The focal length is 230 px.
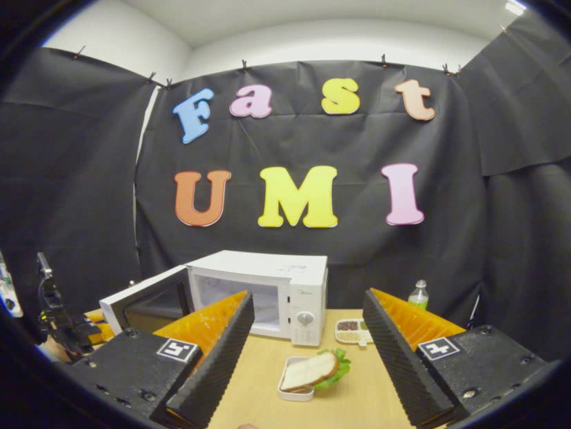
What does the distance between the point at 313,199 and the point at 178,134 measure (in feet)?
2.749

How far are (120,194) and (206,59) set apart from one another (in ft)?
4.492

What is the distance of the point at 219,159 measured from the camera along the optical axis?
3.381 ft

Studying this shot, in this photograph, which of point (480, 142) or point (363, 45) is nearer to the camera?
point (480, 142)

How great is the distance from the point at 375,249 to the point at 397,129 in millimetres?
611

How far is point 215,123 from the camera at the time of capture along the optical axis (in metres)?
1.021

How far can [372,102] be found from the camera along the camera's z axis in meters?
0.868

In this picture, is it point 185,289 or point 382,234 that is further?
point 382,234

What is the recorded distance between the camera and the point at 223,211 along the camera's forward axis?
1032mm

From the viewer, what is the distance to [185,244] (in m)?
1.047

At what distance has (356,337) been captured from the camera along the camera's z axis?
0.541 m

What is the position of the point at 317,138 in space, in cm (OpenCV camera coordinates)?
(14.1, -39.0, 93.5)

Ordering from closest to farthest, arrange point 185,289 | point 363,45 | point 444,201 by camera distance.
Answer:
point 185,289
point 444,201
point 363,45

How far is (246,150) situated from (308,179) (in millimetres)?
344

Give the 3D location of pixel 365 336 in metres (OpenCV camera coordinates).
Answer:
(0.229, 0.419, 0.536)

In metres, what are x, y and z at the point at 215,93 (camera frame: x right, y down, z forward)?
(-0.406, -0.760, 1.016)

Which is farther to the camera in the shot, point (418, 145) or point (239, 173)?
point (239, 173)

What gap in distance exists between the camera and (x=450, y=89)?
2.361 ft

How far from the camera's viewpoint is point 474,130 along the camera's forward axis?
2.247 feet

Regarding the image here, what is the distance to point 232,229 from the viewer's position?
1028 mm

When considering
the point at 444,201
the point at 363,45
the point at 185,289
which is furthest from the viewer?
the point at 363,45

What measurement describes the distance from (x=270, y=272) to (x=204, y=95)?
111.1 centimetres

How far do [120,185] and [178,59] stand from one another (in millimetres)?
1479
